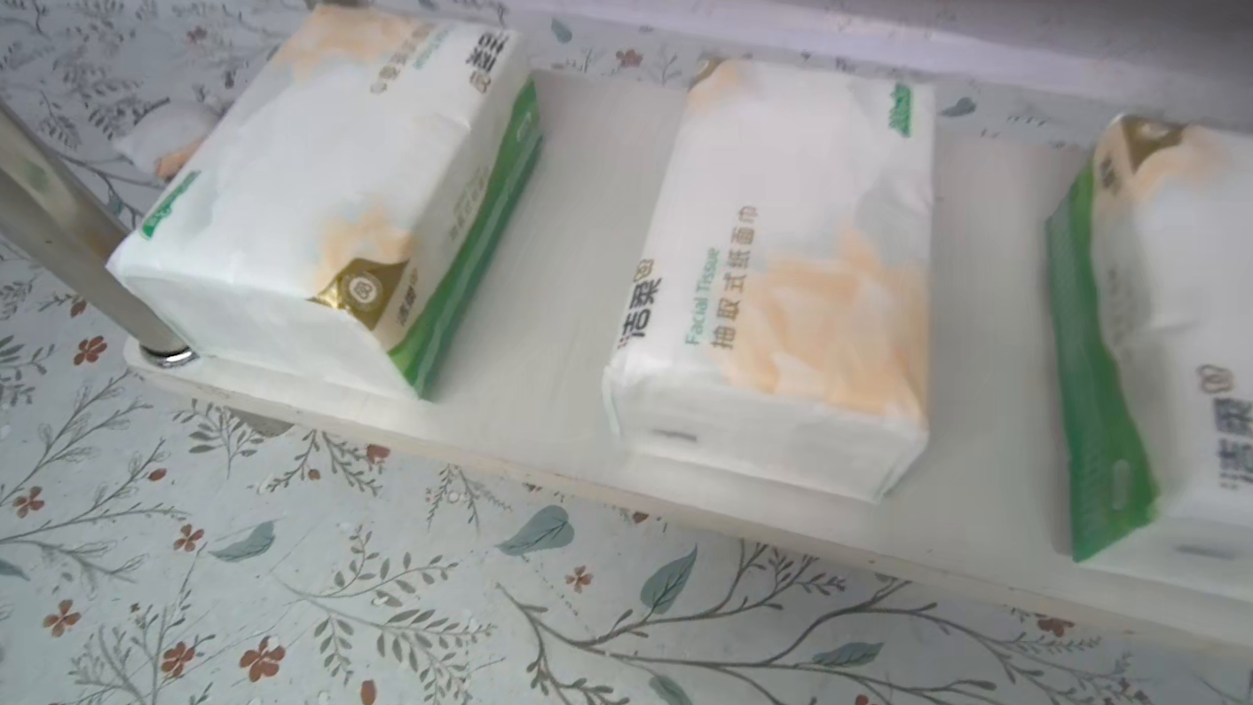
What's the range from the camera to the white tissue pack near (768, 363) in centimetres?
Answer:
15.9 cm
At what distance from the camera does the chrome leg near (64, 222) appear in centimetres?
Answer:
18.5 cm
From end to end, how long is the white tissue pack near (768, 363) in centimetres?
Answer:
13.3 cm
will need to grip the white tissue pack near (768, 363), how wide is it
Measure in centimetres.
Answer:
8.3 cm
